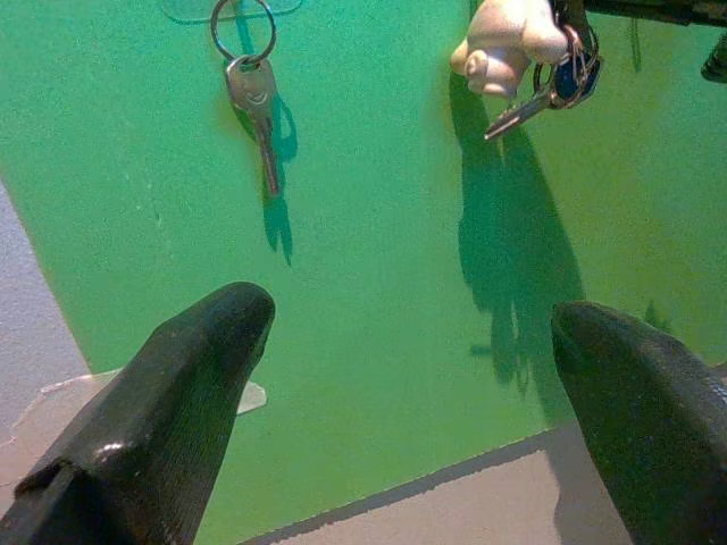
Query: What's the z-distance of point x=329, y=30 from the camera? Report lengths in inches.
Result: 7.1 inches
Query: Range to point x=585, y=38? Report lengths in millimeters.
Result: 147 millimeters
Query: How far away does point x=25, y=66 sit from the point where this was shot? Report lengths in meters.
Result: 0.156 meters
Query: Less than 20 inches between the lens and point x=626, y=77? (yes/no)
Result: Yes
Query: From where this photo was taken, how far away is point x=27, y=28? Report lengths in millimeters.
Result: 152 millimeters
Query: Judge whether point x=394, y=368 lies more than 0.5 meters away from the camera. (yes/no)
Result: No
